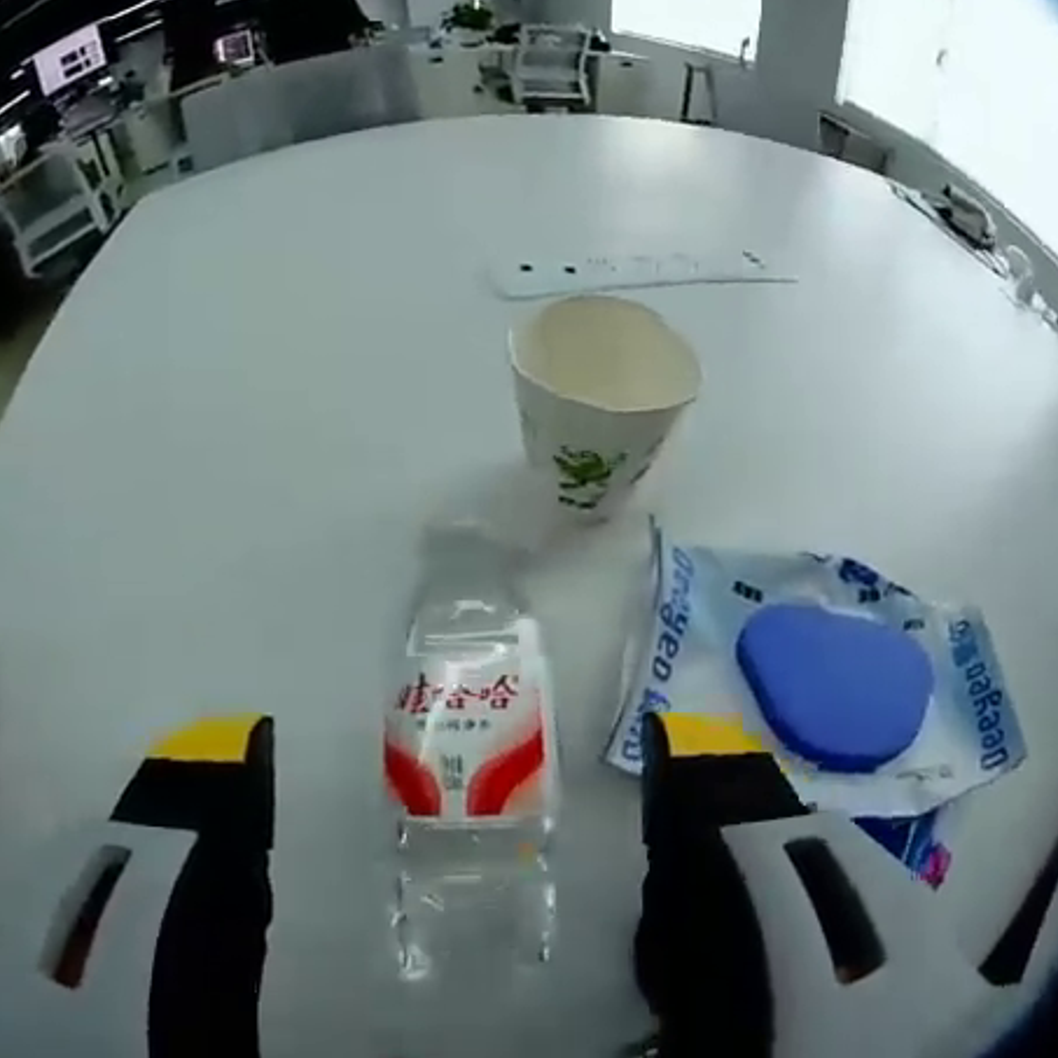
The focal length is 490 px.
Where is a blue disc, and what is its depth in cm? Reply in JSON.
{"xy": [841, 683], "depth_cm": 14.5}
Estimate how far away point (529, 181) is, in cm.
45.0
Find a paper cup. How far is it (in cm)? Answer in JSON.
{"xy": [608, 377], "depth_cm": 20.1}
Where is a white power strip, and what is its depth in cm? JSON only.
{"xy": [524, 279], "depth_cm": 32.9}
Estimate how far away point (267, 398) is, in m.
0.274
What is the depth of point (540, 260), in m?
0.345
